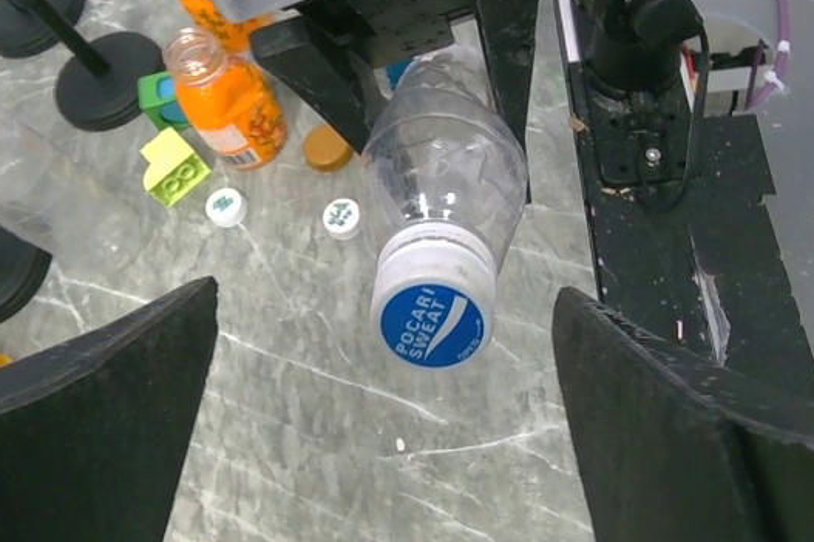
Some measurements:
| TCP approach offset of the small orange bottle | 262 mm |
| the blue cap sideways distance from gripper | Right 11 mm |
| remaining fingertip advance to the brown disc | 273 mm |
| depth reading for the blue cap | 141 mm |
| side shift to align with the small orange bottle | Left 129 mm |
